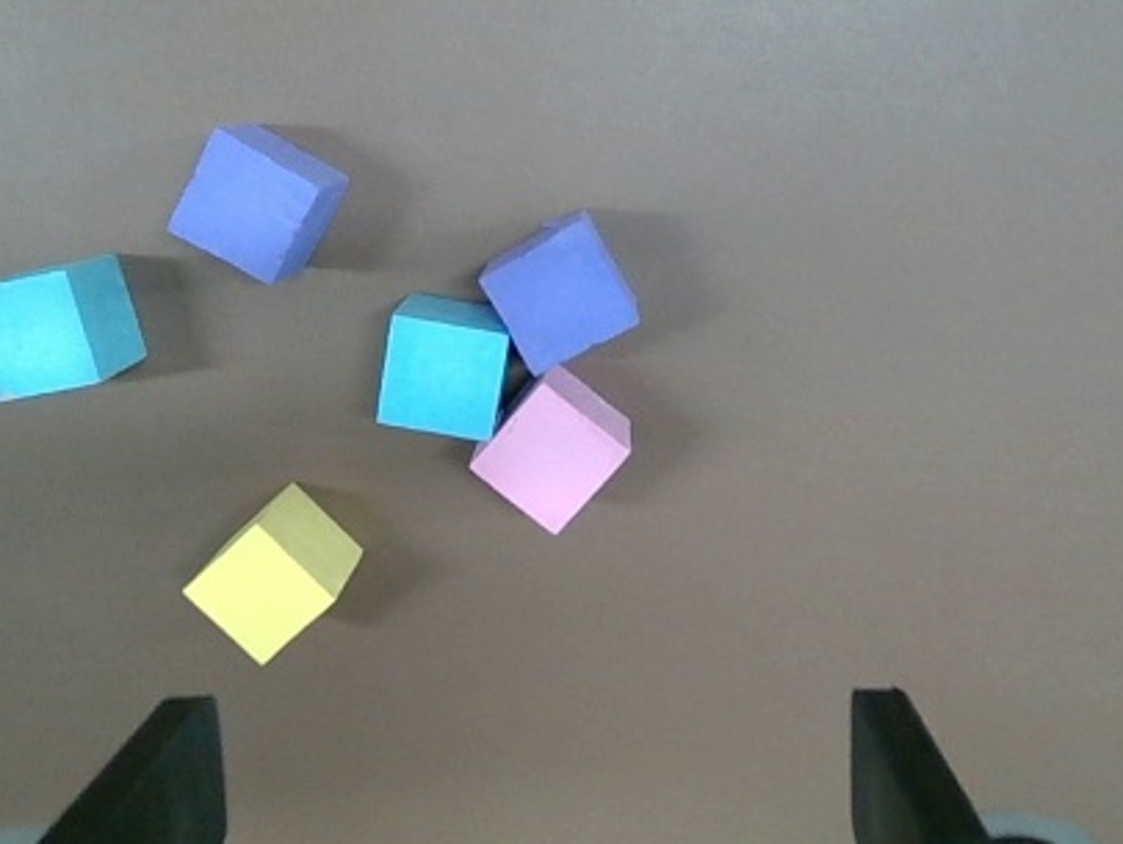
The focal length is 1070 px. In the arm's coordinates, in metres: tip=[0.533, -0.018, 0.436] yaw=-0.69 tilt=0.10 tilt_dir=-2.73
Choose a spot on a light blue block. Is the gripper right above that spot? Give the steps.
Light blue block: at (446, 358)
Going straight down, the gripper lands at: (615, 283)
Gap right in the picture ≈ -0.087 m
Gap up in the picture ≈ -0.038 m
Picture right, in the arm's axes = (cos(yaw), sin(yaw)) = (cos(-0.69), sin(-0.69)) = (0.771, -0.637)
Picture up, in the arm's axes = (-sin(yaw), cos(yaw)) = (0.637, 0.771)
Move = gap right × picture right + gap up × picture up = -0.087 × (0.771, -0.637) + (-0.038) × (0.637, 0.771) = (-0.091, 0.026) m
Goal = tip + move = (0.533, -0.018) + (-0.091, 0.026) = (0.442, 0.008) m
Length of the move = √((-0.091)² + 0.026²) = 0.095 m
Lined up (within 0.02 m)? 0.095 ≥ 0.02, so no
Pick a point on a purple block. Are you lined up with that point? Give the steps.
Purple block: at (557, 289)
Going straight down, the gripper lands at: (615, 283)
Gap right in the picture ≈ -0.029 m
Gap up in the picture ≈ -0.002 m
Picture right, in the arm's axes = (cos(yaw), sin(yaw)) = (cos(-0.69), sin(-0.69)) = (0.771, -0.637)
Picture up, in the arm's axes = (-sin(yaw), cos(yaw)) = (0.637, 0.771)
Move = gap right × picture right + gap up × picture up = -0.029 × (0.771, -0.637) + (-0.002) × (0.637, 0.771) = (-0.024, 0.017) m
Goal = tip + move = (0.533, -0.018) + (-0.024, 0.017) = (0.509, -0.001) m
Length of the move = √((-0.024)² + 0.017²) = 0.029 m
Lined up (within 0.02 m)? 0.029 ≥ 0.02, so no
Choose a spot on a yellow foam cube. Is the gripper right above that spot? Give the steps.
Yellow foam cube: at (275, 579)
Going straight down, the gripper lands at: (615, 283)
Gap right in the picture ≈ -0.183 m
Gap up in the picture ≈ -0.157 m
Picture right, in the arm's axes = (cos(yaw), sin(yaw)) = (cos(-0.69), sin(-0.69)) = (0.771, -0.637)
Picture up, in the arm's axes = (-sin(yaw), cos(yaw)) = (0.637, 0.771)
Move = gap right × picture right + gap up × picture up = -0.183 × (0.771, -0.637) + (-0.157) × (0.637, 0.771) = (-0.241, -0.004) m
Goal = tip + move = (0.533, -0.018) + (-0.241, -0.004) = (0.292, -0.022) m
Length of the move = √((-0.241)² + (-0.004)²) = 0.241 m
Lined up (within 0.02 m)? 0.241 ≥ 0.02, so no
